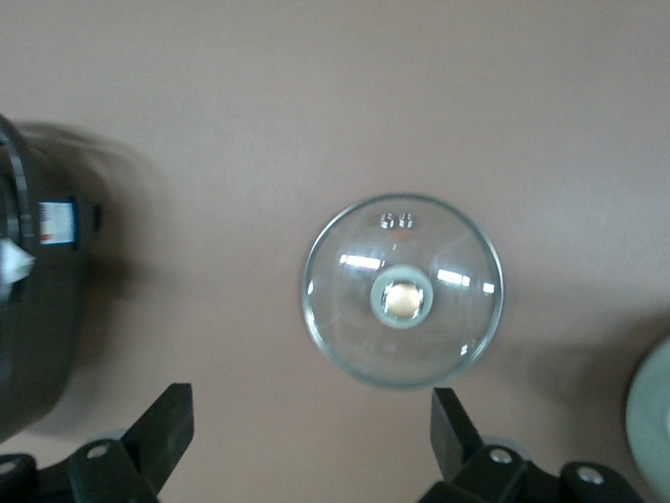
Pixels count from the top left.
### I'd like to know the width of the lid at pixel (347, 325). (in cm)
24.4 centimeters

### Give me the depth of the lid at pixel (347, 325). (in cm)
50.9 centimeters

